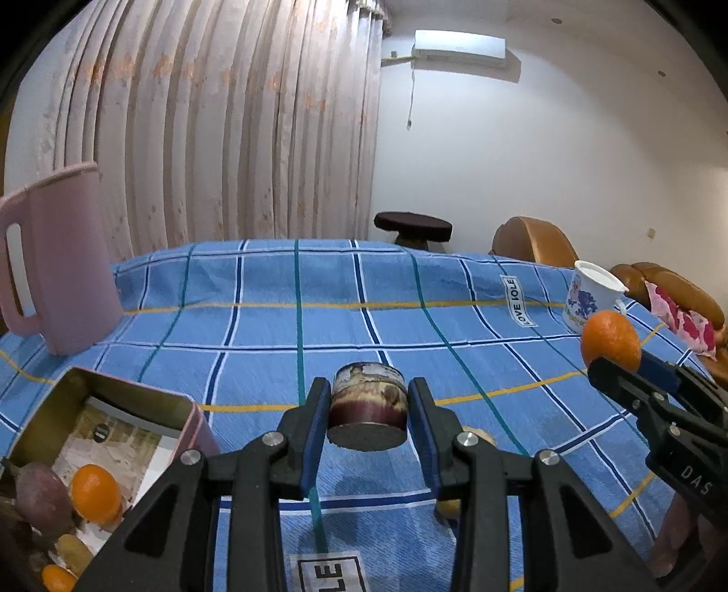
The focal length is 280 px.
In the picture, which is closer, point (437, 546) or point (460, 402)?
point (437, 546)

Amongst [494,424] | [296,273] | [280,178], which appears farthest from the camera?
[280,178]

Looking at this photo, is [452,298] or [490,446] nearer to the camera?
[490,446]

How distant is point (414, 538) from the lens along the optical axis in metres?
0.119

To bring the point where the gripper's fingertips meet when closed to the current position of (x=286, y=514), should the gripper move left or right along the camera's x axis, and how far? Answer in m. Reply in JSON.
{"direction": "left", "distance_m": 0.046}

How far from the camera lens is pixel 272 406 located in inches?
7.76

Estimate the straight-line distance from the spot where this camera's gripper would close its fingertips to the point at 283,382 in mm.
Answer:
118

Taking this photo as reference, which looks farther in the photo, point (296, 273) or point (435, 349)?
point (296, 273)

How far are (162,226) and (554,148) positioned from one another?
9.219ft

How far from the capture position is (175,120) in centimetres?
66.7

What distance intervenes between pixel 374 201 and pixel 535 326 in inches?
95.70

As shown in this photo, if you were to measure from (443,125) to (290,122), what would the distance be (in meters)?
1.516

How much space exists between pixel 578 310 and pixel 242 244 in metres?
0.510

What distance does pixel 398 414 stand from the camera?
0.347 ft

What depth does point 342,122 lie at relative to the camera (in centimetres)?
171.0

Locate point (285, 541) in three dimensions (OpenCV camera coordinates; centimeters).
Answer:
(-4.4, 12.4, 11.0)

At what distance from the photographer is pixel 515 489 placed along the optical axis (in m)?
0.062

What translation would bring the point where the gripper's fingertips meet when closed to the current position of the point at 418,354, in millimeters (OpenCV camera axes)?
(53, 6, 147)

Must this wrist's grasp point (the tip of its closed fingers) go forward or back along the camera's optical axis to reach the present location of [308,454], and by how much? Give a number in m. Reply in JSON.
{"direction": "back", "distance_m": 0.057}

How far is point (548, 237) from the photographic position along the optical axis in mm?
1187

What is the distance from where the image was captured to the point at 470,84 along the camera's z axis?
1.722 m

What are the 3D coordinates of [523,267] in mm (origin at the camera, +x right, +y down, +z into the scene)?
(264, -79, 413)

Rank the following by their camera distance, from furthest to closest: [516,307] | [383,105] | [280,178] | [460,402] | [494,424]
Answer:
[383,105] → [280,178] → [516,307] → [460,402] → [494,424]

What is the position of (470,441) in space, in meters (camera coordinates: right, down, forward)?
(0.032, 0.039, 0.074)

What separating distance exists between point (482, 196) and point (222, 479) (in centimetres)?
263.6

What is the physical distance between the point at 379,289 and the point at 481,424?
0.695 feet

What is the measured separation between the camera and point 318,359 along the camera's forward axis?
0.840 feet
